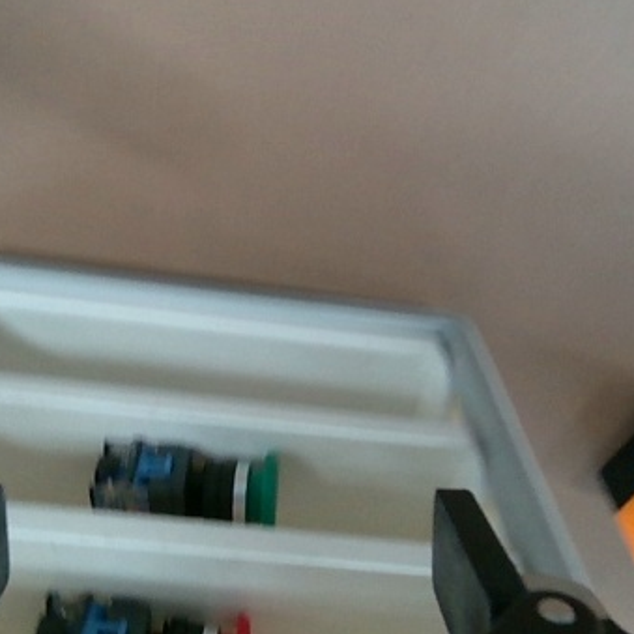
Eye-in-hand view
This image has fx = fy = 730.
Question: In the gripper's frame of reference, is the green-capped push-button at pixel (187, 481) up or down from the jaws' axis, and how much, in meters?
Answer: Down: 0.046 m.

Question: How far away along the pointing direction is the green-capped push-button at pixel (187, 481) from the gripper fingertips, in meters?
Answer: 0.139 m.

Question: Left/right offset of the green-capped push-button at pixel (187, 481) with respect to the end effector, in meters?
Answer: Left: 0.023 m.

